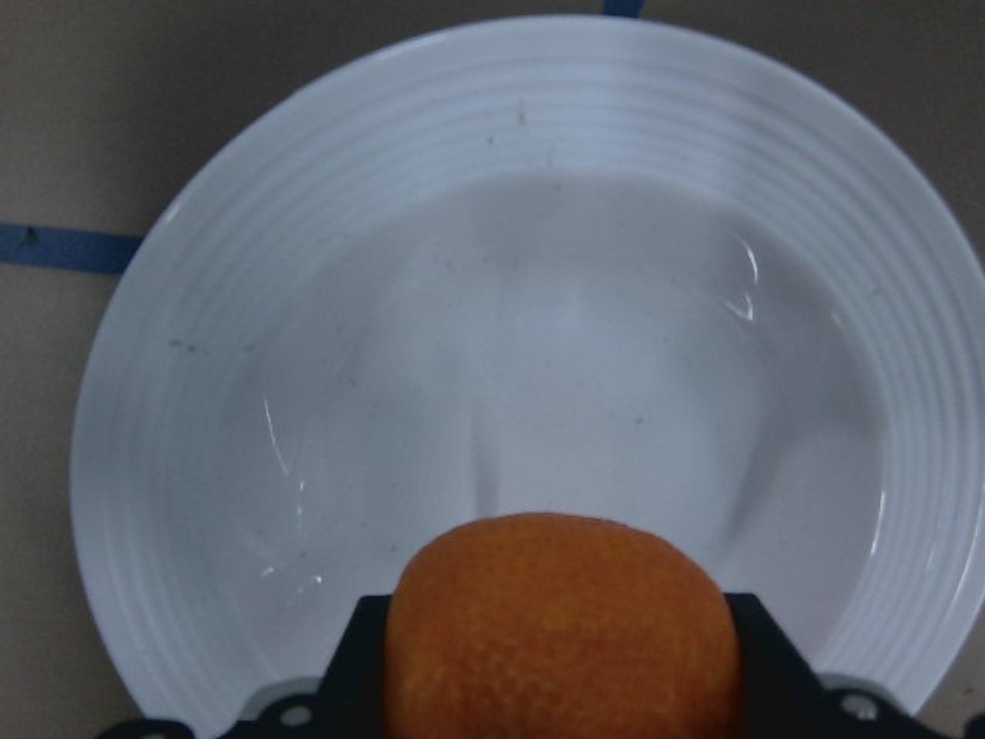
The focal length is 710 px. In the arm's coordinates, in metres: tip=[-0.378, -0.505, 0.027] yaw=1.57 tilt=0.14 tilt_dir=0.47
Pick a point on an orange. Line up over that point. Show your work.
Orange: at (539, 624)
Going straight down, the gripper lands at: (537, 565)
Gap right in the image ~ -0.006 m
Gap up in the image ~ 0.020 m, after correcting for the viewing angle (in raw pixels, the point is below the landing spot)
Image right, in the arm's axes = (cos(yaw), sin(yaw)) = (cos(1.57), sin(1.57)) = (0.001, 1.000)
Image up, in the arm's axes = (-sin(yaw), cos(yaw)) = (-1.000, 0.001)
Move = gap right * image right + gap up * image up = -0.006 * (0.001, 1.000) + 0.020 * (-1.000, 0.001) = (-0.020, -0.006) m
New position = tip + move = (-0.378, -0.505) + (-0.020, -0.006) = (-0.398, -0.511) m
Distance to move = sqrt((-0.020)**2 + (-0.006)**2) = 0.021 m
Lined up already (within 0.02 m)? 0.021 >= 0.02, so no
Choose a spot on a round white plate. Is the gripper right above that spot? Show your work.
Round white plate: at (582, 265)
Going straight down, the gripper lands at: (537, 565)
Gap right in the image ~ 0.010 m
Gap up in the image ~ 0.079 m
Image right, in the arm's axes = (cos(yaw), sin(yaw)) = (cos(1.57), sin(1.57)) = (0.001, 1.000)
Image up, in the arm's axes = (-sin(yaw), cos(yaw)) = (-1.000, 0.001)
Move = gap right * image right + gap up * image up = 0.010 * (0.001, 1.000) + 0.079 * (-1.000, 0.001) = (-0.079, 0.010) m
New position = tip + move = (-0.378, -0.505) + (-0.079, 0.010) = (-0.457, -0.495) m
Distance to move = sqrt((-0.079)**2 + 0.010**2) = 0.080 m
Lined up (within 0.02 m)? 0.080 >= 0.02, so no
